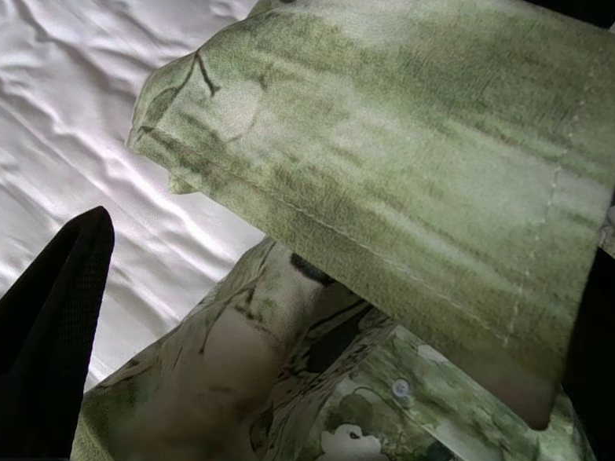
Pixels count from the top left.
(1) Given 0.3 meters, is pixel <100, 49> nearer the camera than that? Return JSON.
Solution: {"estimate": false}
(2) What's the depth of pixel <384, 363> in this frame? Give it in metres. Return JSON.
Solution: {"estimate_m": 0.369}
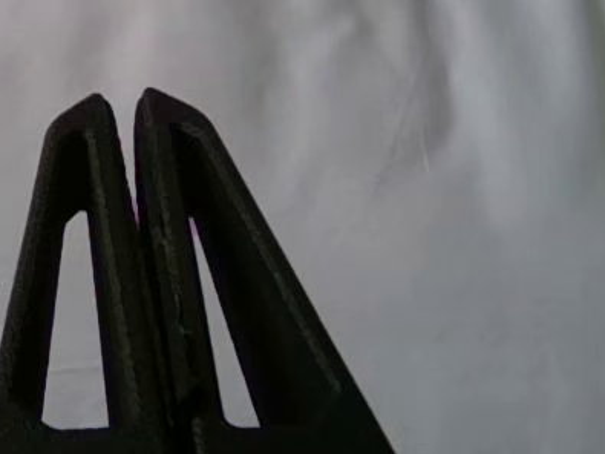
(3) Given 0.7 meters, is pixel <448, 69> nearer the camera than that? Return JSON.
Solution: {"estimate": true}
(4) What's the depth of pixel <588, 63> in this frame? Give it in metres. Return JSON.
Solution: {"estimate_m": 0.410}
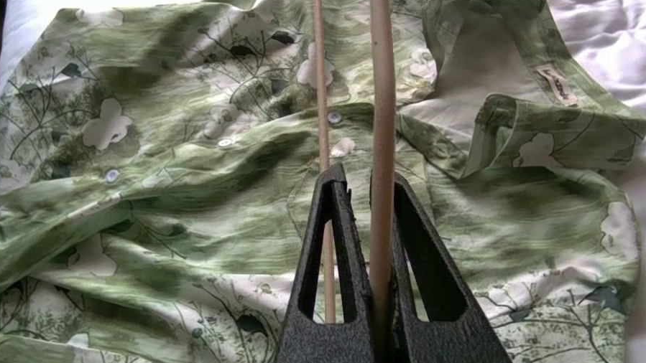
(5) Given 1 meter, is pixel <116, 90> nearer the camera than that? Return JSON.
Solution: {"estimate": true}
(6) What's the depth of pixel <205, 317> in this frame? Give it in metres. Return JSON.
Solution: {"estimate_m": 0.337}
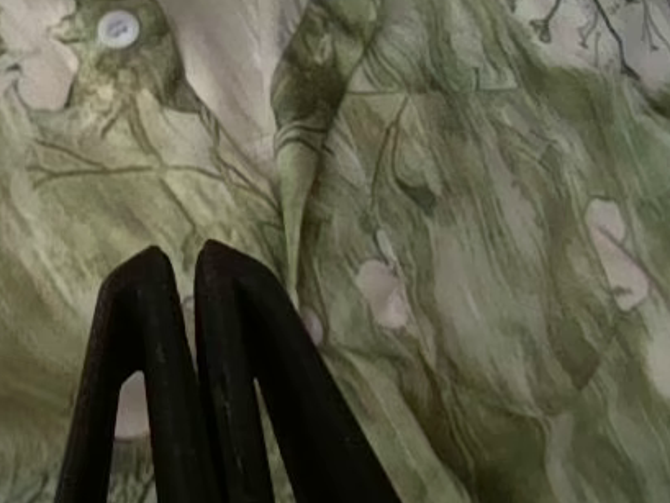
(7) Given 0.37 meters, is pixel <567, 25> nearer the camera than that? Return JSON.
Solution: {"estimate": false}
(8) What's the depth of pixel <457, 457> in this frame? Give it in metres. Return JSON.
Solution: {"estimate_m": 0.335}
